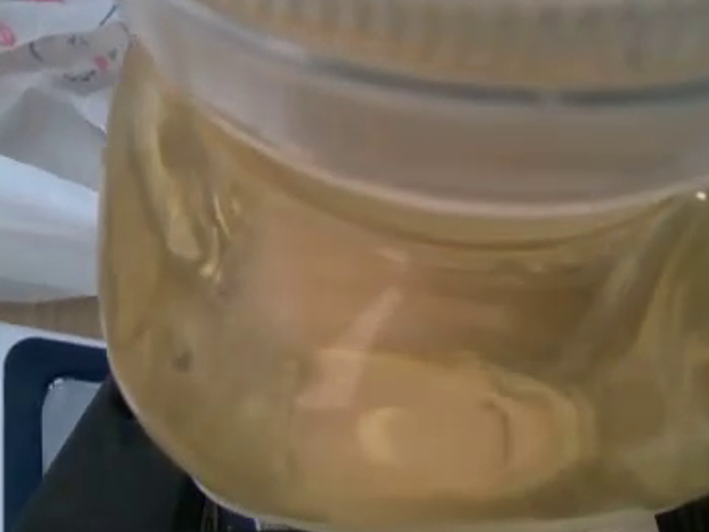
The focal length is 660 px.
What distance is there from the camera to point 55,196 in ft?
0.582

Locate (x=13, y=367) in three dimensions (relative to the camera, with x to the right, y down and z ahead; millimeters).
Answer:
(-95, 28, 184)

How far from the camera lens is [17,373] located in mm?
185

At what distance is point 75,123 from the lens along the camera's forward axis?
0.345 m

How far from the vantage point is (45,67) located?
323 millimetres

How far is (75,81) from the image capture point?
1.133ft

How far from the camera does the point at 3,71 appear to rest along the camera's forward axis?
29.5 centimetres

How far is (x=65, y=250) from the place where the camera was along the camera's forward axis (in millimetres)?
200

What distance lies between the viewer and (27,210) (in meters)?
0.173

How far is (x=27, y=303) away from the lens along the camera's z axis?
0.836 ft
